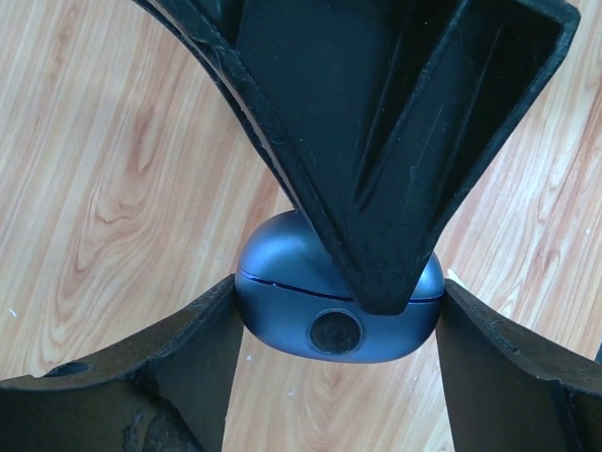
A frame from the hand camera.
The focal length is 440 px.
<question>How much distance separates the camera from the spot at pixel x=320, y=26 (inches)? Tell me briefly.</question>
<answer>Somewhere near 3.0 inches.</answer>
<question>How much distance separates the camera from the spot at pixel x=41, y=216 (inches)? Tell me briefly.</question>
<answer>Somewhere near 13.2 inches.</answer>
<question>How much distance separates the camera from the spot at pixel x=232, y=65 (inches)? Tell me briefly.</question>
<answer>Somewhere near 2.8 inches.</answer>
